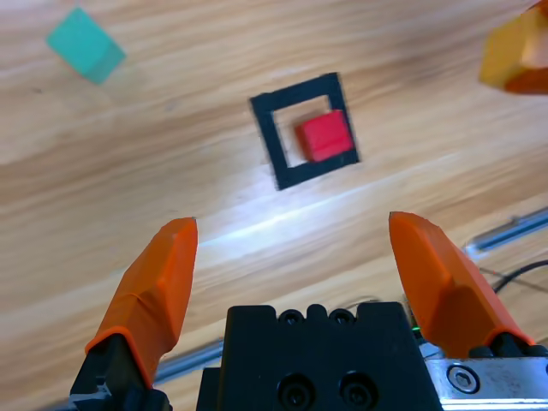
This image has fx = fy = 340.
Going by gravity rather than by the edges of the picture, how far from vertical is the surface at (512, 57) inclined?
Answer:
approx. 1 degree
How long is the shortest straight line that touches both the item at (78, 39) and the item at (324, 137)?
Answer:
approx. 17 cm
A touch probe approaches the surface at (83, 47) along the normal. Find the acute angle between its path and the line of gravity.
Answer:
approx. 1 degree
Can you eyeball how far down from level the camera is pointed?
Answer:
approx. 76 degrees
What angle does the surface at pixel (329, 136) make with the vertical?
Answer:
approx. 88 degrees
